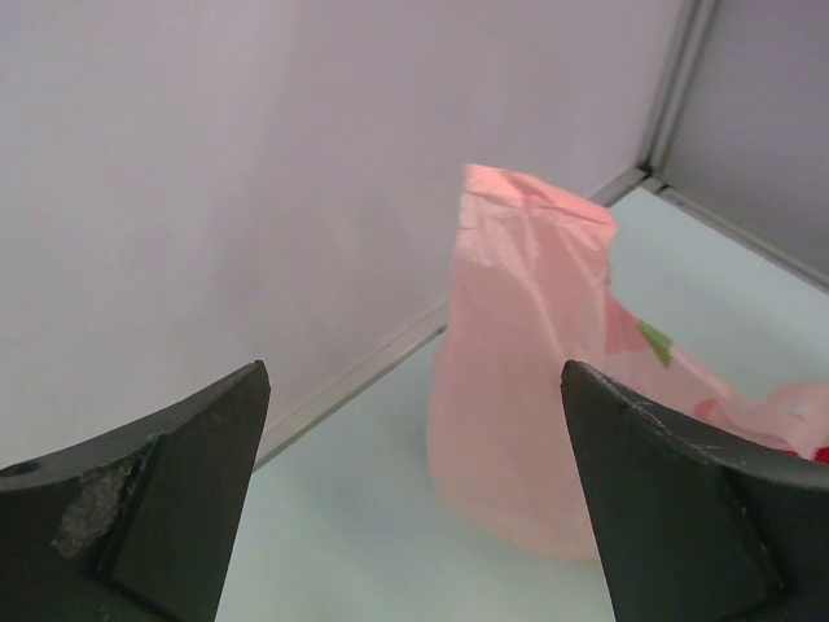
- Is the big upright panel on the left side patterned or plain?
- Plain, with no pattern
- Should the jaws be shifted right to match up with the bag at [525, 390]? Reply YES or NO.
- YES
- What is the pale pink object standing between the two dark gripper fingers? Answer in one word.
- Bag
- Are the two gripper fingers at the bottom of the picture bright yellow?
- No, they're black
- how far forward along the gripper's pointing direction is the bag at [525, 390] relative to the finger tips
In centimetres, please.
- About 0.5 cm.
